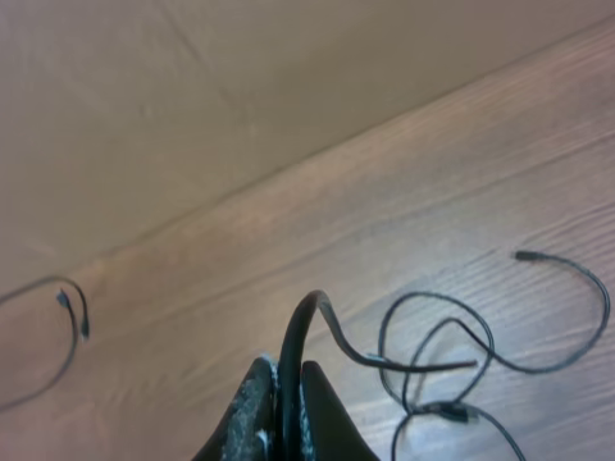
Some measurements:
**Question:** How much larger is the depth of the surface at column 385, row 124 than that of the surface at column 434, row 46? Report lengths in centimeters.
**Answer:** 9.7

**Question:** Where along the depth axis is the surface at column 233, row 149, counting from the camera? Report lengths in centimeters.
**Answer:** 62.0

**Question:** How far is the surface at column 441, row 178 from me, looking through this camera? Report lengths in centimeters.
**Answer:** 59.0

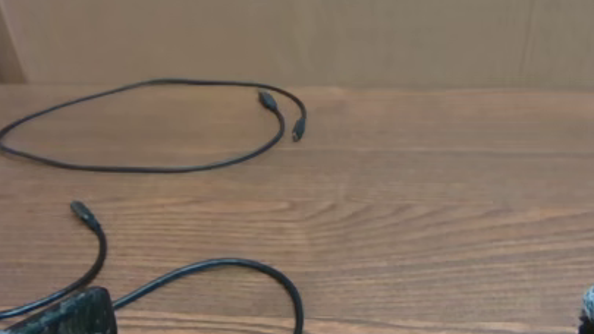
**Question:** How much larger is the depth of the surface at column 145, row 8 than that of the surface at column 474, row 267? Report lengths in centimeters.
**Answer:** 28.2

**Question:** Where along the depth axis is the surface at column 251, row 31, counting from the camera? Report lengths in centimeters.
**Answer:** 60.2

**Question:** How far is the surface at column 530, row 188 from me, looking through this camera? Report lengths in centimeters.
**Answer:** 39.9

